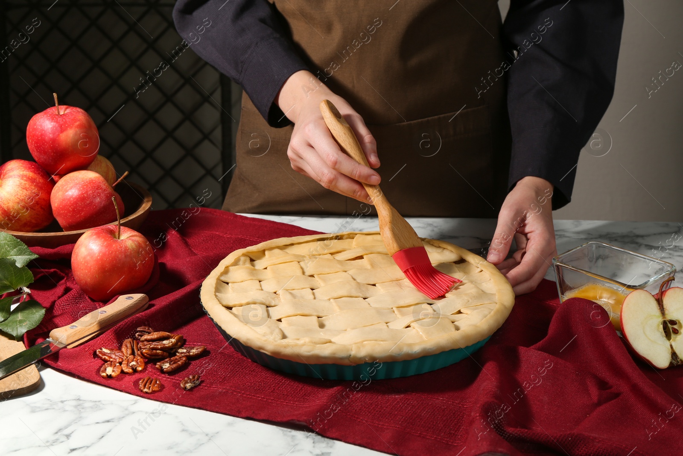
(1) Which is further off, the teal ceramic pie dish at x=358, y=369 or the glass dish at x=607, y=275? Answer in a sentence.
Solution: I think the glass dish.
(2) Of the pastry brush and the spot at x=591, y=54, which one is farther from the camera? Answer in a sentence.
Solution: It would be the spot at x=591, y=54.
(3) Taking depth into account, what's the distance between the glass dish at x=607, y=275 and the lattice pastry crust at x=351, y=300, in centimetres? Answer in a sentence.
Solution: The distance is about 27.1cm.
